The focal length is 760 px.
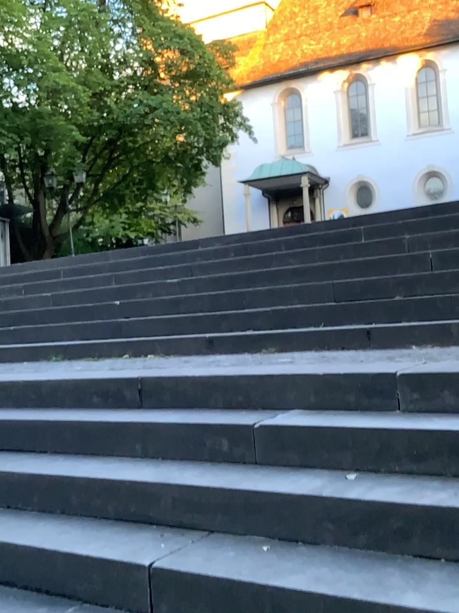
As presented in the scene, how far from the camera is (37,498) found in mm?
2902

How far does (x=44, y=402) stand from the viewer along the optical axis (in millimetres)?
3806

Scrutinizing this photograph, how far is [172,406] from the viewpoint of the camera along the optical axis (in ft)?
10.9

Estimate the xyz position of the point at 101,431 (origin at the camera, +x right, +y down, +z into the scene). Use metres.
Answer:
(-0.55, 0.53, 3.27)

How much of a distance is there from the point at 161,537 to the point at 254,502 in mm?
320

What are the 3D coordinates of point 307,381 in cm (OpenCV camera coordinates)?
(32, 30, 313)

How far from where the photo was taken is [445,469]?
2.35m

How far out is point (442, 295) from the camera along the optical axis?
15.3 ft

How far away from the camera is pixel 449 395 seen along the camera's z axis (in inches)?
110

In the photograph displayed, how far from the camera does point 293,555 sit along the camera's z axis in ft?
7.18

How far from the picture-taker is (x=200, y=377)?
3.38 metres

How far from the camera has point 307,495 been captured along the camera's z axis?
2.35m

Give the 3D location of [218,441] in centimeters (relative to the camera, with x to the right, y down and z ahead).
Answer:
(-4, 51, 288)
